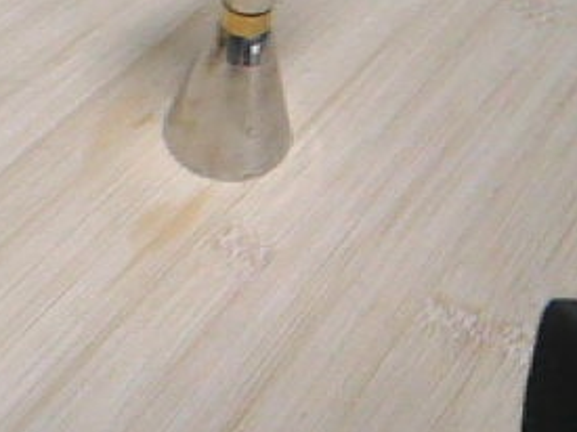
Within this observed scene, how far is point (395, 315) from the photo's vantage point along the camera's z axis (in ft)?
0.965

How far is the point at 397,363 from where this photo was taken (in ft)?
0.935

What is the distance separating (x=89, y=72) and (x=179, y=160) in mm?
48

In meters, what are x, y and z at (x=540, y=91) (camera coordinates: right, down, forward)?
(0.086, -0.043, 0.360)

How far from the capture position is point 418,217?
31.7 cm

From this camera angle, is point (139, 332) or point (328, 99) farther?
point (328, 99)

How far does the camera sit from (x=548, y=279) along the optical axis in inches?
12.23

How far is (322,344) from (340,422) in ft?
0.071

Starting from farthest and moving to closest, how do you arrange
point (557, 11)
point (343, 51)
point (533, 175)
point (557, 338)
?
point (557, 11)
point (343, 51)
point (533, 175)
point (557, 338)

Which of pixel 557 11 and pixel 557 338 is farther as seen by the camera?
pixel 557 11

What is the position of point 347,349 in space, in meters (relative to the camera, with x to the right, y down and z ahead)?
(0.015, 0.035, 0.285)

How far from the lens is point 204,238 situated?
30.0 cm

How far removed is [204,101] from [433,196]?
0.076 meters

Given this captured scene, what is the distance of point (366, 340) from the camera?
287mm

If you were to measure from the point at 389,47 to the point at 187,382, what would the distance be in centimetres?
15.0

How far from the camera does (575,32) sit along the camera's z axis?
38.2 cm

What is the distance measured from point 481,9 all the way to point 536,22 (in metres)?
0.020

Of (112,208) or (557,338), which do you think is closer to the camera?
(557,338)

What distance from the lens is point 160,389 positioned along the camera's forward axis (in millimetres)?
269

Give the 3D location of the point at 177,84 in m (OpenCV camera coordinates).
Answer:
(-0.036, -0.043, 0.336)

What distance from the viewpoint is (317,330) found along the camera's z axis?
28.7cm

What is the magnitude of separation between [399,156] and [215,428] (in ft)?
0.365

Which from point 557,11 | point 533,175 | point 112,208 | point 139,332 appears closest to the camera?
point 139,332
